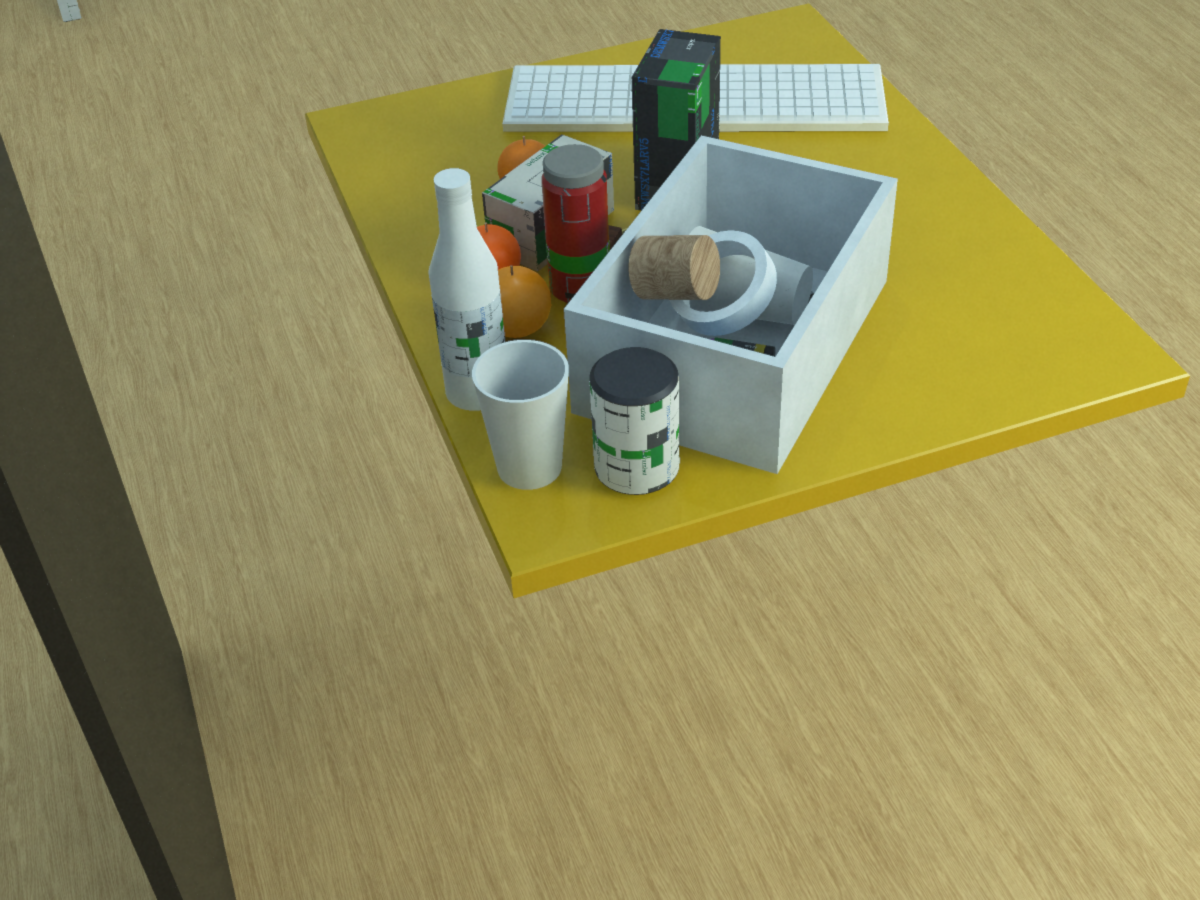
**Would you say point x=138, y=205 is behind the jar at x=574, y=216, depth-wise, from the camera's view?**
Yep.

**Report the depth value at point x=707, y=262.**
1.37 meters.

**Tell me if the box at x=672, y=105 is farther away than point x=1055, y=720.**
Nope.

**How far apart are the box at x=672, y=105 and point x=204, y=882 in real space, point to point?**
0.94 meters.

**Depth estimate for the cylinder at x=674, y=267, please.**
1.35 meters.

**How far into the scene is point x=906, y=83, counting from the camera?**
3.44 meters.

